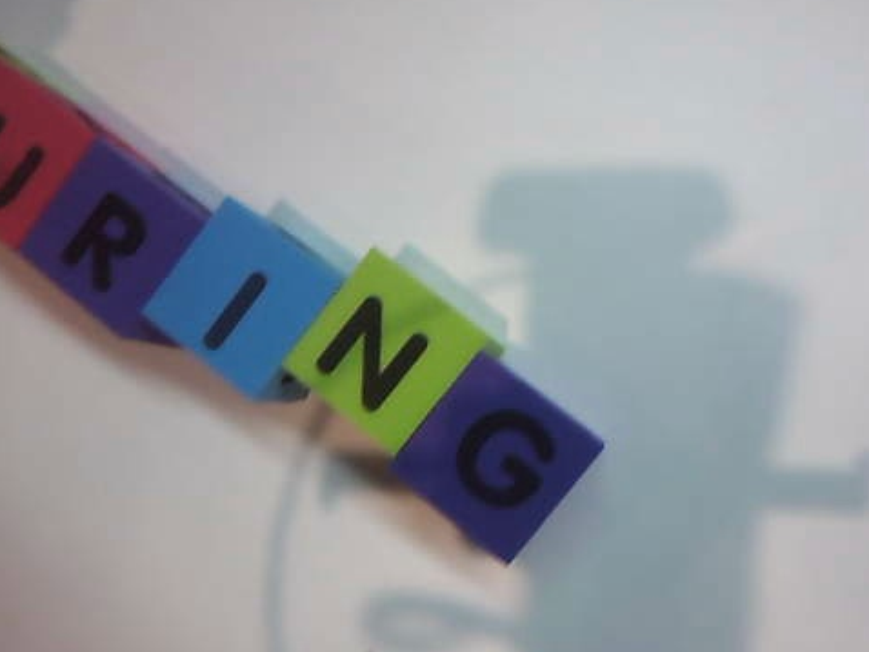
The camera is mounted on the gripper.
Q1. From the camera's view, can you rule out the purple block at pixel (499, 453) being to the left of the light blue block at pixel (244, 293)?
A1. yes

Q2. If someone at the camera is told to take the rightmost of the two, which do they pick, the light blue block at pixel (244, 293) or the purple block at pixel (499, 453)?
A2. the purple block

